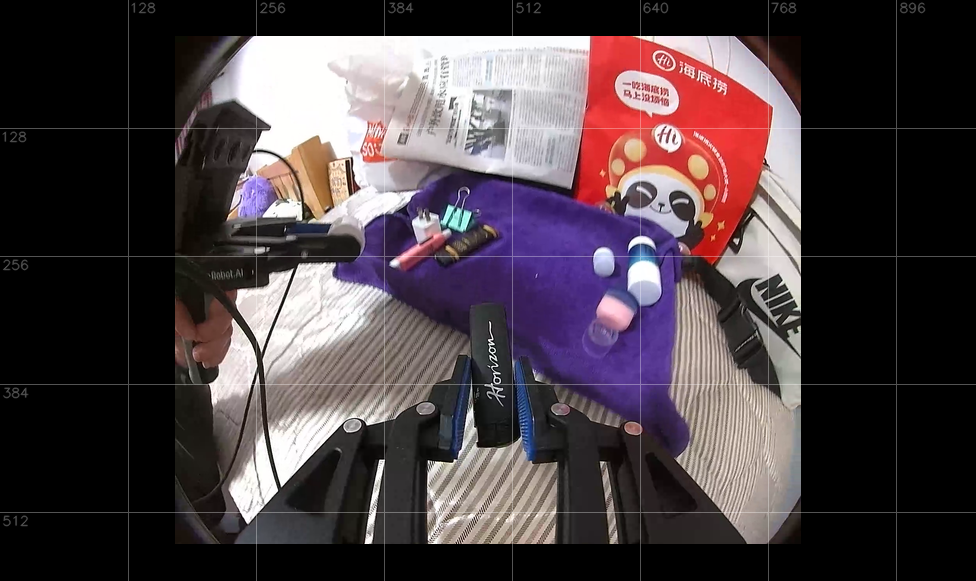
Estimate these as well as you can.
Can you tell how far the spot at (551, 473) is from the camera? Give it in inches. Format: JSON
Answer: {"value_in": 5.2}
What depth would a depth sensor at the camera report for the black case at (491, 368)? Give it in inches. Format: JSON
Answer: {"value_in": 4.5}
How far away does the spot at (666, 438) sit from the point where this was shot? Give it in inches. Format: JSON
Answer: {"value_in": 4.6}
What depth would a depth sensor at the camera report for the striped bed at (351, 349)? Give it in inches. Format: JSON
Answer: {"value_in": 7.7}
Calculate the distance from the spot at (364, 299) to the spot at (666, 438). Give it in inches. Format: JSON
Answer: {"value_in": 12.0}
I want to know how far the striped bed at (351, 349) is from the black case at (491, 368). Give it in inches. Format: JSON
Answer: {"value_in": 6.2}
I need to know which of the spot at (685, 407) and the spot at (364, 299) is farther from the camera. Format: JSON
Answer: {"value": "spot at (364, 299)"}
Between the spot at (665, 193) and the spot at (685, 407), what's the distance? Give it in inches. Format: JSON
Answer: {"value_in": 9.1}
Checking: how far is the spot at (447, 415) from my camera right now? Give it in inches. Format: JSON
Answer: {"value_in": 3.0}
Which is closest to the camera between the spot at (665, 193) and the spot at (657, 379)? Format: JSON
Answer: {"value": "spot at (657, 379)"}
